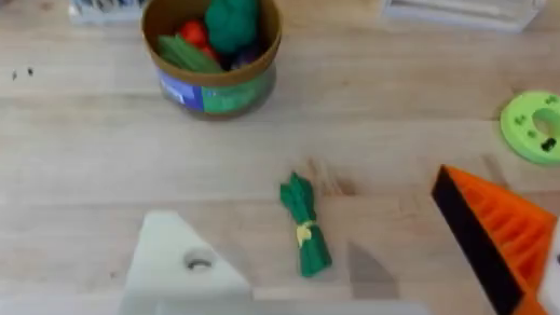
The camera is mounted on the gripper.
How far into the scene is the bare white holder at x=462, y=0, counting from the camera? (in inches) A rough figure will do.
Roughly 21 inches.
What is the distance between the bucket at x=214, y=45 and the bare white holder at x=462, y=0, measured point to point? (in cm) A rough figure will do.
Looks like 34 centimetres.
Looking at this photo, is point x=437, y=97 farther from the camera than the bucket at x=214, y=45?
Yes
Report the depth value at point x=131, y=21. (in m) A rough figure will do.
Maybe 0.51 metres.
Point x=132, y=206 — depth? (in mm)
It's 397 millimetres away.
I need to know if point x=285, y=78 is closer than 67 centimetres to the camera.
Yes
